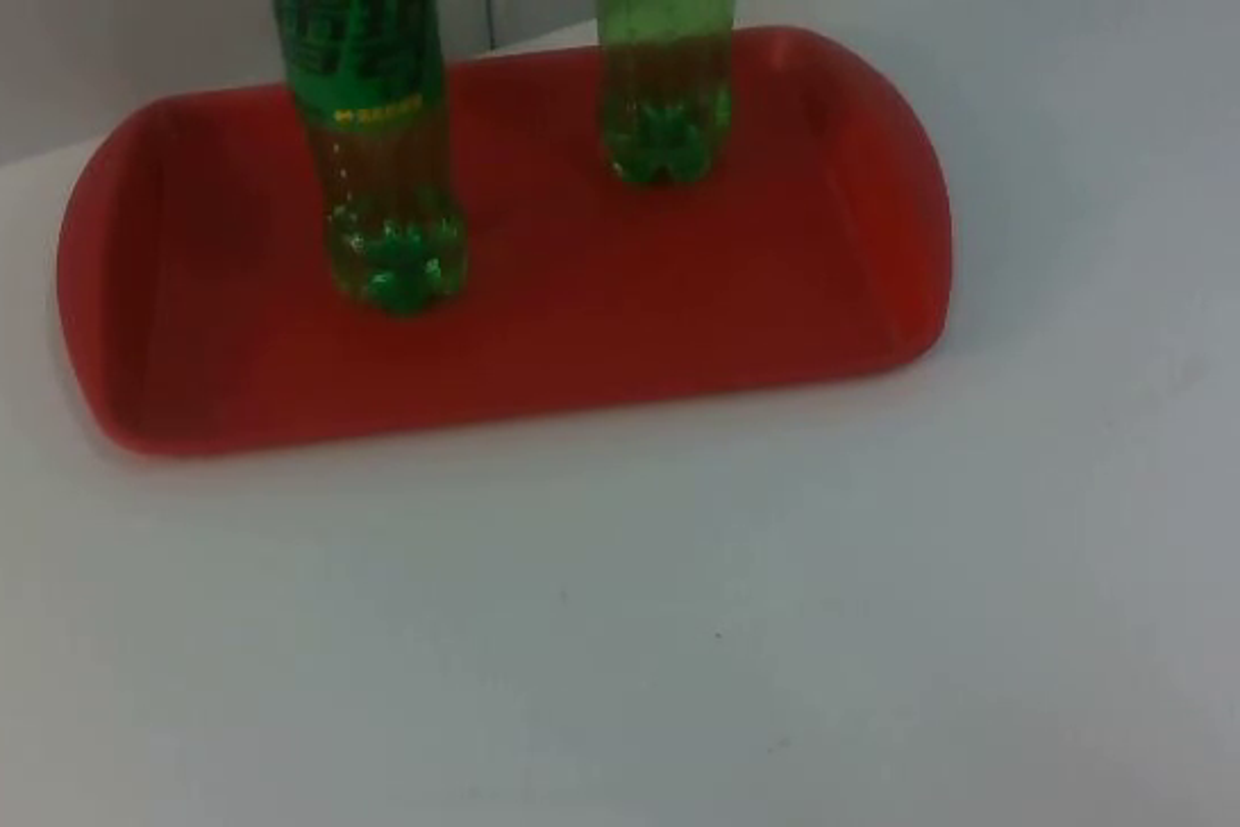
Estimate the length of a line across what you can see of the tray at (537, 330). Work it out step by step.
Real span ~ 38.4 cm
Opposite edges: (58, 292), (946, 185)
Apparent span = sqrt((946 - 58)**2 + (292 - 185)**2) = 894 px
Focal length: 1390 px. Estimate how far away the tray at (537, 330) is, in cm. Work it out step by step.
Depth = focal length * real span / apparent span = 1390 * 38.4 / 894 = 59.7 cm
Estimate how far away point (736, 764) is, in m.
0.46
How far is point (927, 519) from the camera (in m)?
0.52
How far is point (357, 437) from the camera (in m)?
0.57
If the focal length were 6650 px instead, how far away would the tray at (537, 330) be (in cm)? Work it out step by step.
Depth = focal length * real span / apparent span = 6650 * 38.4 / 894 = 285.6 cm
